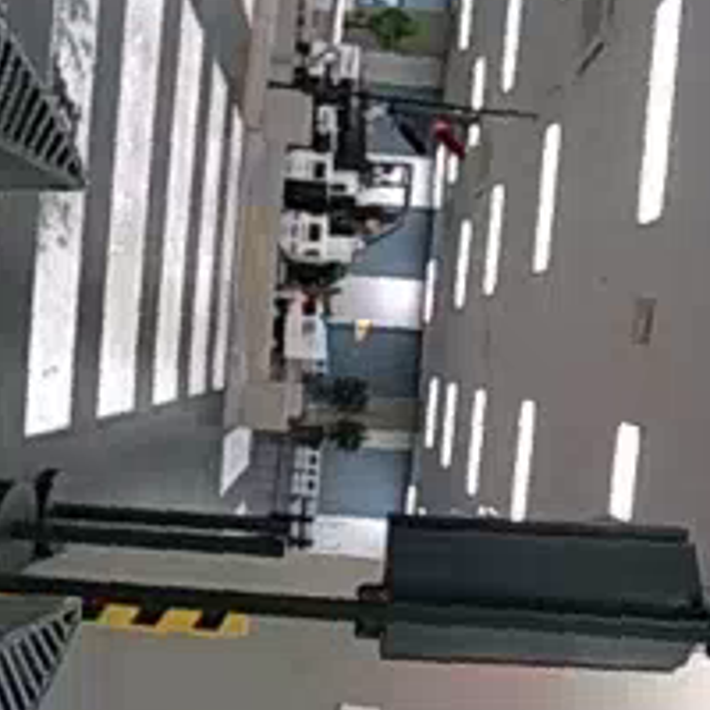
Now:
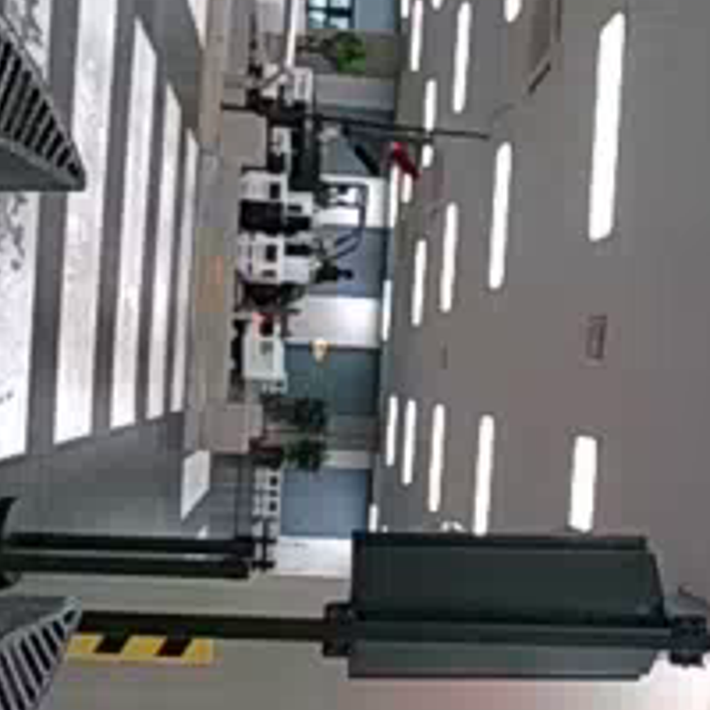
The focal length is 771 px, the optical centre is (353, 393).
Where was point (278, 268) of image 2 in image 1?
[322, 247]
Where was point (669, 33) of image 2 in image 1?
out of view
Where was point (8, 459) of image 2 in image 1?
[51, 433]
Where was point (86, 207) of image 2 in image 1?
[132, 185]
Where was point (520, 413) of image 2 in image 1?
[562, 399]
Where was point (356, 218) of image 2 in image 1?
[401, 197]
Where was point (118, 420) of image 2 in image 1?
[160, 396]
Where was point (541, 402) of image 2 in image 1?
[583, 389]
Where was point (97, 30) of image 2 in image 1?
[146, 4]
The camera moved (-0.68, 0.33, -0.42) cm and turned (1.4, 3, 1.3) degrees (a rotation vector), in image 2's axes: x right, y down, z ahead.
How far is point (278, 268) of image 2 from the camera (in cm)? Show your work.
In image 1: (322, 247)
Lens distortion: small
With the camera's turn undone = (322, 247) rotated by (-1.4, -3, -1.3) degrees = (279, 267)
Shift in x = 279 - 278 = 1 px, too small to triangulate
Depth ≈ 945.7 cm
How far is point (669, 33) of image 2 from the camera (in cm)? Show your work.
In image 1: out of view, so can't triangulate
Depth ≈ 364.7 cm
